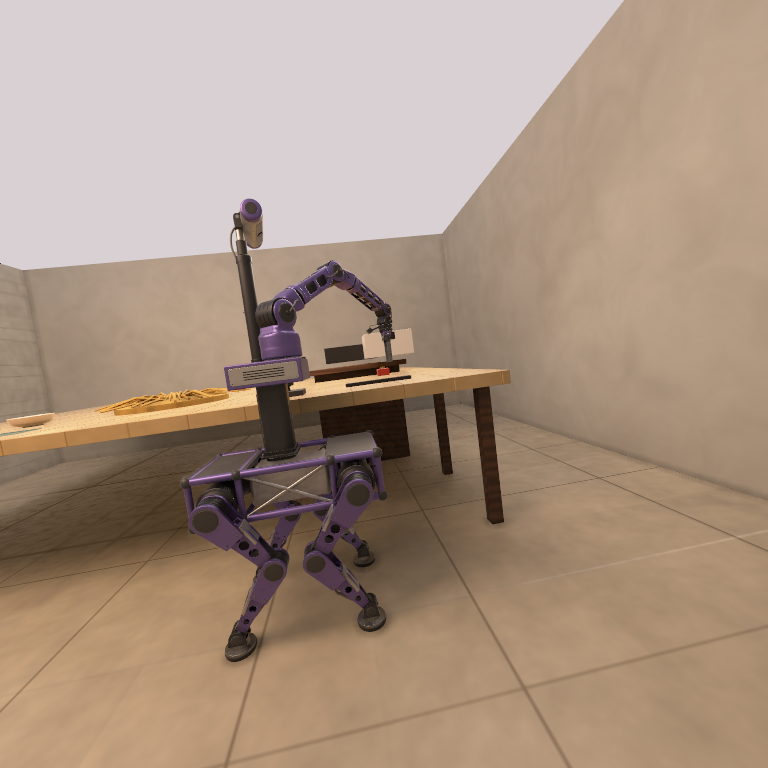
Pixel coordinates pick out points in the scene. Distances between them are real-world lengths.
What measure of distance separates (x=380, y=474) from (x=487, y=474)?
0.719 meters

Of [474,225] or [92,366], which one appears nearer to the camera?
[474,225]

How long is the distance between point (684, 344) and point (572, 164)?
4.856ft

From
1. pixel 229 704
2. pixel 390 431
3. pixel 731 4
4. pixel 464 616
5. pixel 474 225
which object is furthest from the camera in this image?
pixel 474 225

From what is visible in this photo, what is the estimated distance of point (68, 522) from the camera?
95.04 inches

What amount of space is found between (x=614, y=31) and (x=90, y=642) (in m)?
3.781

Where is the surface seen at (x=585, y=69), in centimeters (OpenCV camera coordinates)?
(127.7, -199.3, 221.4)

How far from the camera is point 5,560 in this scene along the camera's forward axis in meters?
1.940

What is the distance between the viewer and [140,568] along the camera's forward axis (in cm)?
166.2

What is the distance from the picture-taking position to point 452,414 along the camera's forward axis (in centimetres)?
463.2

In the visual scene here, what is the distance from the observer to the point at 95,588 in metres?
1.539

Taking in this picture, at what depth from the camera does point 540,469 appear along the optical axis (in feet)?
7.440

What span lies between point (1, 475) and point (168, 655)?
4610 mm

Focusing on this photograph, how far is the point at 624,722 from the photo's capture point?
0.749 metres

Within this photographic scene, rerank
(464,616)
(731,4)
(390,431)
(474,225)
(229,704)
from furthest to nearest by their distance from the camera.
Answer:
(474,225) > (390,431) > (731,4) > (464,616) > (229,704)

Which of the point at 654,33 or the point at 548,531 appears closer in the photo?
the point at 548,531

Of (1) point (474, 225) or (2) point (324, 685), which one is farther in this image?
(1) point (474, 225)

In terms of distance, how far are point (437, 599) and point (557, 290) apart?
2.478m

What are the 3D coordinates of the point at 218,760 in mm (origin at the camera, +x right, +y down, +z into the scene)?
(-368, 837, 777)

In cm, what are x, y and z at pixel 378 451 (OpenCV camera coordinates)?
(-1.8, 21.6, 111.5)

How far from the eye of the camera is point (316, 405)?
1.445 m

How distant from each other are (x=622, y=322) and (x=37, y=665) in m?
3.112

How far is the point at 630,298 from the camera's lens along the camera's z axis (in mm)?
2114
